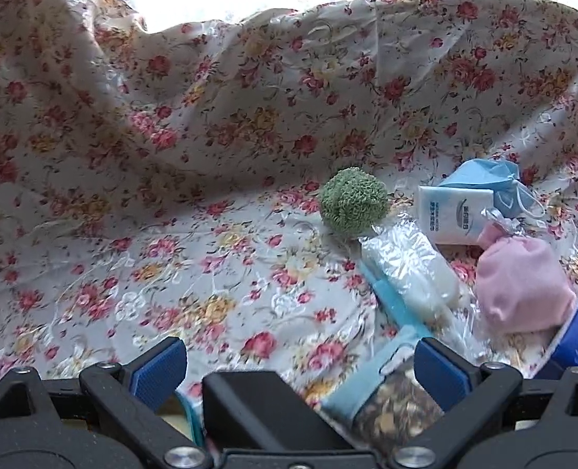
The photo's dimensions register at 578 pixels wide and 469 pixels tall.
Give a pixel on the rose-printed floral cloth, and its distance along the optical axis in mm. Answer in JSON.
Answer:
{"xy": [204, 277], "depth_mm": 353}

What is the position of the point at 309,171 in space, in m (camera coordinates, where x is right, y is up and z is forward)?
(0.023, 0.072, 0.441)

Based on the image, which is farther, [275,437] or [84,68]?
[84,68]

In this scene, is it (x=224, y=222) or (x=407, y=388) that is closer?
(x=407, y=388)

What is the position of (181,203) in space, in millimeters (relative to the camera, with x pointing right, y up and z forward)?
(-124, 37, 442)

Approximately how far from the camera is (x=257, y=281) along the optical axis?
1.119ft

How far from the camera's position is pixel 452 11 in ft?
1.176

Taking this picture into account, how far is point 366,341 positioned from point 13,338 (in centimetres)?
34.5

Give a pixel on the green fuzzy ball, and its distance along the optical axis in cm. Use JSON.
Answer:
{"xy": [353, 206], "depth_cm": 33.3}

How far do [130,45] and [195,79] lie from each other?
8.8cm

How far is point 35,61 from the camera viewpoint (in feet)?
1.105

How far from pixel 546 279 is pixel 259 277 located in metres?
0.240

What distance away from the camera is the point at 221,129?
41.6 cm

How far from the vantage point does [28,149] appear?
1.147 ft

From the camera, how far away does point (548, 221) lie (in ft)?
1.149

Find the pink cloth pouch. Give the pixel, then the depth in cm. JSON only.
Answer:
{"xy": [521, 290], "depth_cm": 24.6}

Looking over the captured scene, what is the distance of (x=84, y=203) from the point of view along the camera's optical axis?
0.395 m

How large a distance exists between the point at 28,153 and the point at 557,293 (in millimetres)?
515

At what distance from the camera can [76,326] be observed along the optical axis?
0.324m

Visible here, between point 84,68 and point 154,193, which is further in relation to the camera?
point 154,193
